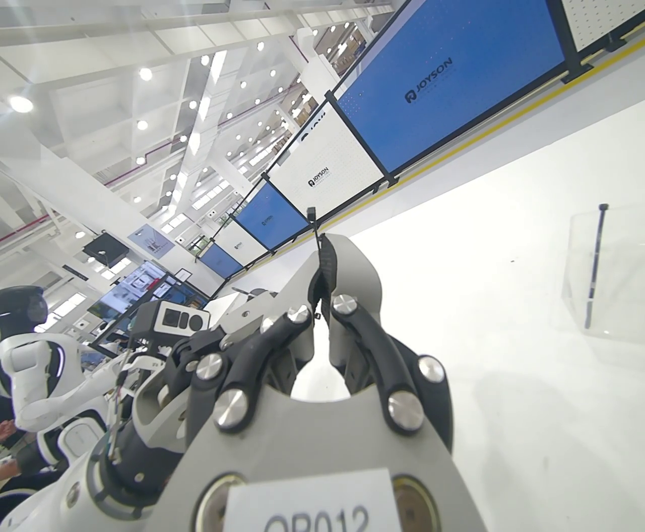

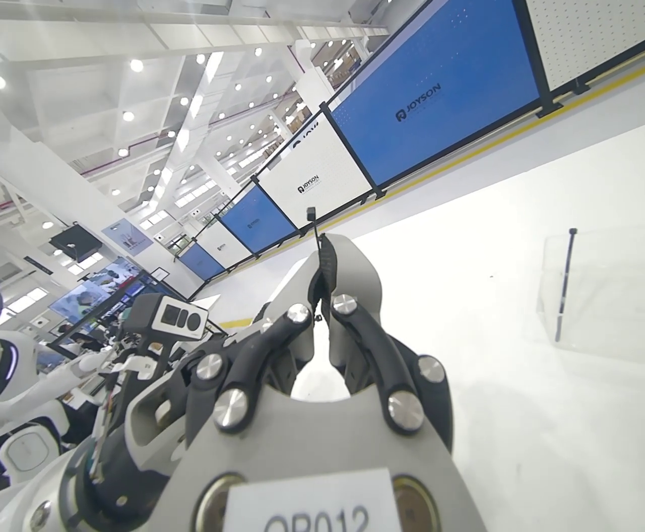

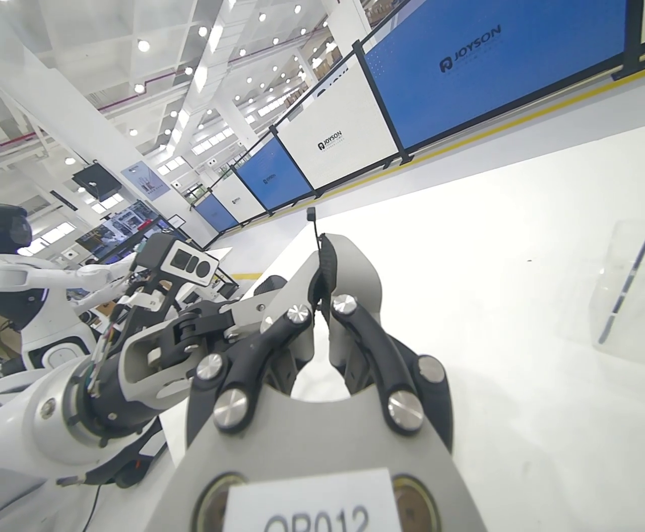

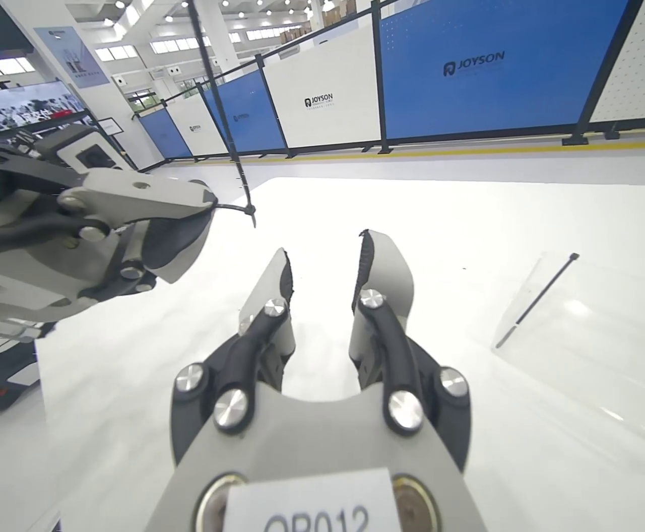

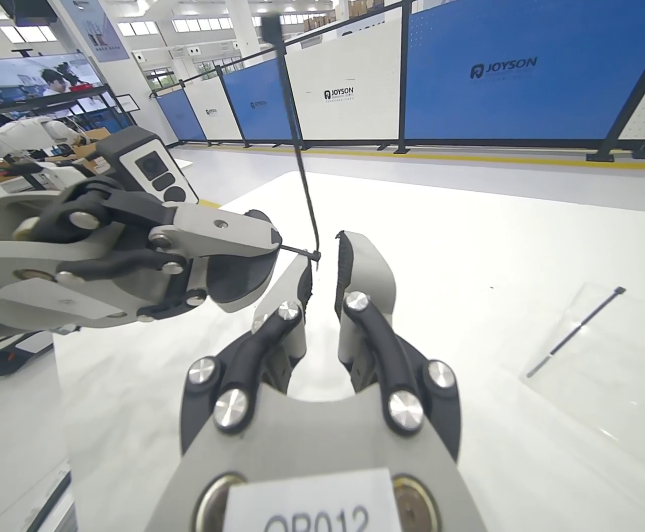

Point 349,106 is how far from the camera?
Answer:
2.31 meters
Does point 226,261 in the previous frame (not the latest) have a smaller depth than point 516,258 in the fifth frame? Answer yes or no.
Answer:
no
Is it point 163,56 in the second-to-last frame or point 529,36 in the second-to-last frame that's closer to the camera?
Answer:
point 529,36 in the second-to-last frame
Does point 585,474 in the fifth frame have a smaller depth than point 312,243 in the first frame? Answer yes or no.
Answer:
yes
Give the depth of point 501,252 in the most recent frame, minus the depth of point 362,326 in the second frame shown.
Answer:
0.20 meters
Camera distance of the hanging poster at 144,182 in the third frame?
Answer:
4.60 meters
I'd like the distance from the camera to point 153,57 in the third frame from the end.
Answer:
4.63 meters
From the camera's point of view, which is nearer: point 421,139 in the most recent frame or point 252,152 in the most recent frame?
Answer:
point 421,139 in the most recent frame
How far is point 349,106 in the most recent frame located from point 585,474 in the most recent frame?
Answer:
2.73 meters
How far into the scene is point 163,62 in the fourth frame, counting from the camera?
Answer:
4.66 meters
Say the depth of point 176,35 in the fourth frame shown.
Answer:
4.57 meters
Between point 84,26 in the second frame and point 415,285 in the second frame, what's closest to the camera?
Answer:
point 415,285 in the second frame
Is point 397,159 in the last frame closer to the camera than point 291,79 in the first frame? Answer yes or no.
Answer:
yes
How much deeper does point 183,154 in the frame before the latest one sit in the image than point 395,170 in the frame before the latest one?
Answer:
2.14 meters
